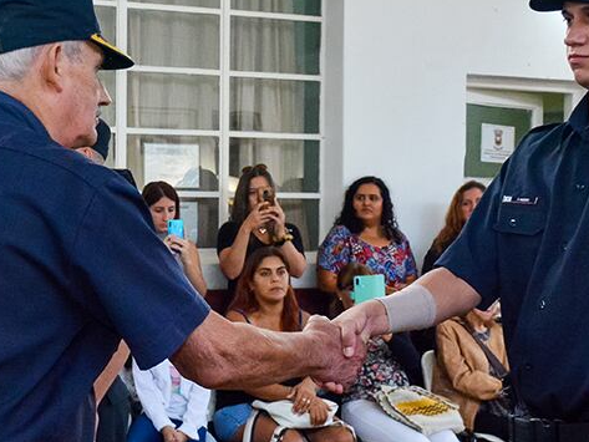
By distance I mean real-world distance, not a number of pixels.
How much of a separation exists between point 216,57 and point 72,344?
209 inches

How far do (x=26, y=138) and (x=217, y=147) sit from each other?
5.20 metres

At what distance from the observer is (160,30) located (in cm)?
728

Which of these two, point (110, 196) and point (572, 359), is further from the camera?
point (572, 359)

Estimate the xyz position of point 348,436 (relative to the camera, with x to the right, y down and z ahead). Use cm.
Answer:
(26, 103, 621)

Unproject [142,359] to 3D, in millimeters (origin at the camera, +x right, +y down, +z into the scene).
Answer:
(-259, 236, 2215)

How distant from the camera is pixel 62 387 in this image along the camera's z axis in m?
2.22

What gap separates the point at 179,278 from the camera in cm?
227

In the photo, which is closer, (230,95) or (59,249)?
(59,249)

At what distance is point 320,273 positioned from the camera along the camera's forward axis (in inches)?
279

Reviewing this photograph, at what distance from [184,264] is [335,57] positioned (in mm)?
1980

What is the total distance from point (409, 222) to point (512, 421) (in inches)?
189

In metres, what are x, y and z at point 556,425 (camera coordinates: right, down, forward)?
(0.54, 0.42, 2.65)

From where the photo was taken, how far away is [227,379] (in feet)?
7.86

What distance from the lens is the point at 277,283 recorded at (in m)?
6.34

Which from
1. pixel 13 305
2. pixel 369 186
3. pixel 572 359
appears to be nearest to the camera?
pixel 13 305

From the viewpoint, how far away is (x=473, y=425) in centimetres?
668

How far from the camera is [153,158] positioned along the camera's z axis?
287 inches

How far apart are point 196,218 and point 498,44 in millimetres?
2137

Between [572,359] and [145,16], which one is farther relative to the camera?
[145,16]

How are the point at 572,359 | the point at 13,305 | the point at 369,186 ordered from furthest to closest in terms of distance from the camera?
the point at 369,186
the point at 572,359
the point at 13,305

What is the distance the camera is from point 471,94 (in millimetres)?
8024

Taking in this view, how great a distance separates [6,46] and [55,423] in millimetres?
729
